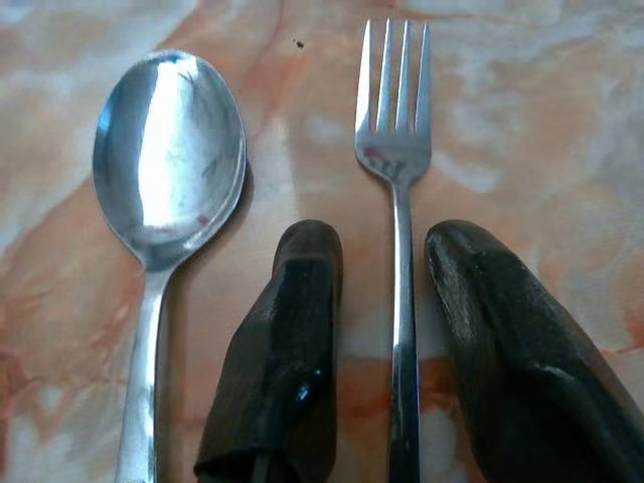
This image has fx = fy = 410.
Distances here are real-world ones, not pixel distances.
Euclidean the point at (537, 194)–the point at (74, 68) = 150 millimetres
Euclidean the point at (553, 58)–the point at (640, 62) = 29 millimetres
Euclidean the point at (46, 400)–the point at (14, 203) = 55 millimetres
the point at (640, 62) depth (from camera) = 142 millimetres
the point at (537, 194) depth from viewpoint = 116 millimetres
the point at (46, 400) depth estimate = 89 millimetres
